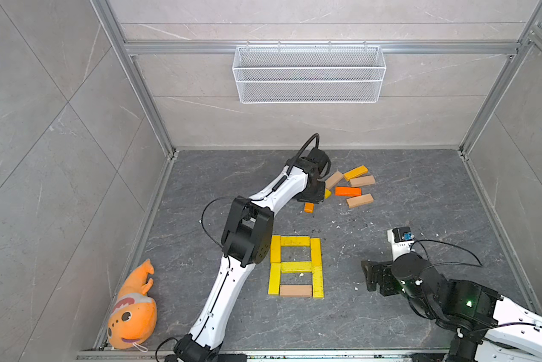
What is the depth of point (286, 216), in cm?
103.5
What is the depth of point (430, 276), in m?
0.54
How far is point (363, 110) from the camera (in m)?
1.12
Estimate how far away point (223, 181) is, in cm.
113.1
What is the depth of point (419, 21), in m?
0.89
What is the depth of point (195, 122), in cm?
116.6
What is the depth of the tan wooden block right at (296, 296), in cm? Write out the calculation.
Edge pixels: (280, 296), (311, 296)
Real size ~ 8.7 cm
Apparent size = 311 - 280 = 31 px
Focal length ~ 310 px
Depth = focal length * real size / apparent size = 310 * 8.7 / 31 = 87.0 cm
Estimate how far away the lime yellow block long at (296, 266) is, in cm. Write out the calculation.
Edge pixels: (280, 266), (312, 266)
Real size ~ 9.4 cm
Apparent size = 312 - 280 = 32 px
Depth = focal length * real size / apparent size = 310 * 9.4 / 32 = 91.1 cm
